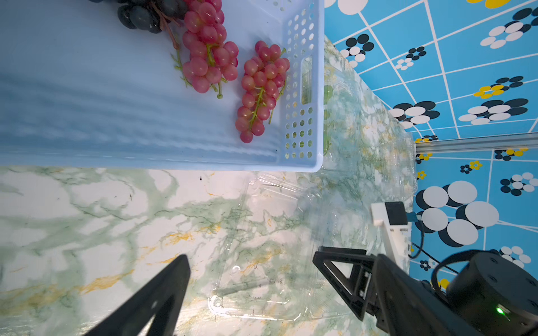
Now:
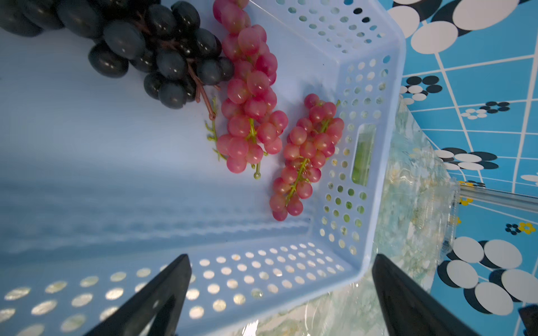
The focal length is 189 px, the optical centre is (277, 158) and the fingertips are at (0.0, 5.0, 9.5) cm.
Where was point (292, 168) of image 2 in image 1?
[250, 94]
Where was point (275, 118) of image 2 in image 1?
[227, 46]
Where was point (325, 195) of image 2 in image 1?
[285, 126]
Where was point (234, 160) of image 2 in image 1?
[198, 79]
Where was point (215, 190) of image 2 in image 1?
[186, 111]
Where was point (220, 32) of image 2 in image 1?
out of view
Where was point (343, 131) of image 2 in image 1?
[289, 67]
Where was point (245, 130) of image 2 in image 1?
[202, 52]
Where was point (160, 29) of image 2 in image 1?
out of view
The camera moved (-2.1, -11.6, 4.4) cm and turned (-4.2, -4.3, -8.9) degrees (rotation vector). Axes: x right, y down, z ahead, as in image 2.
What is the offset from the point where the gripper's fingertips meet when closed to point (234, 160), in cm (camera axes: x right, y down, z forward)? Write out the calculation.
In image 1: (198, 79)
Lens distortion: small
Corrected for the turn = (198, 79) rotated by (4.2, 4.3, 8.9) degrees = (226, 54)
Disparity in y = 54 - 160 = -106 px
Pixels from centre = 54 - 158 = -104 px
Depth = (focal length * move down - pixels from centre * move ahead) / disparity = (189 * (-11.6) - (-104) * 4.4) / (-106) = (-2192.4 - (-457.6)) / (-106) = -1734.8 / (-106) = 16.4 cm
Right of the camera = (x - centre x) * depth / focal length = (234 - 277) * 16.4 / 189 = -3.7 cm
Down from the camera = (y - centre y) * depth / focal length = (160 - 158) * 16.4 / 189 = 0.2 cm
Offset = (right, down, depth) - fingertips = (-3.7, 0.2, 16.4) - (0.0, 5.0, 9.5) = (-3.7, -4.8, 6.9) cm
Between the fingers? no
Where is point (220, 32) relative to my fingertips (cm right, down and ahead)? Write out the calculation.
In image 1: out of view, so can't triangulate
Estimated depth ≈ 17.6 cm
Right of the camera ≈ -5.5 cm
Down from the camera ≈ -11.0 cm
Offset = (right, down, depth) - fingertips = (-5.5, -11.0, 17.6) - (0.0, 5.0, 9.5) = (-5.5, -16.0, 8.1) cm
Between the fingers? no
